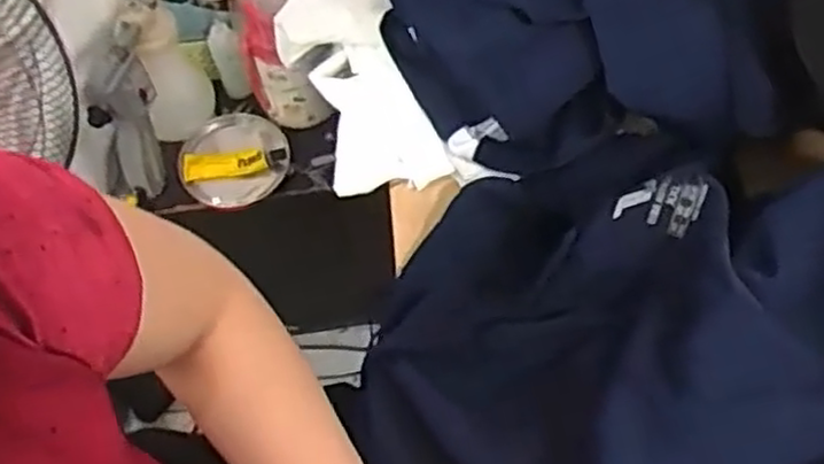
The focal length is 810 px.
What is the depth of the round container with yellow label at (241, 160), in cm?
109.0
